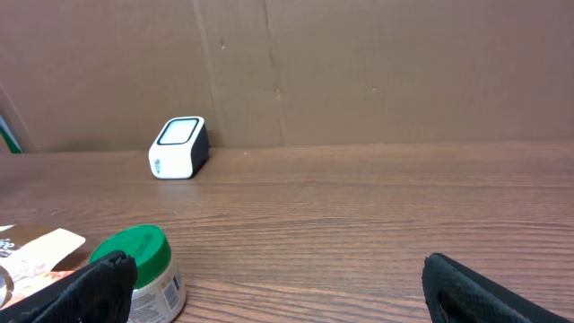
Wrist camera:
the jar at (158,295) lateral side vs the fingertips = left
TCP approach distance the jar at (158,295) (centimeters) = 12
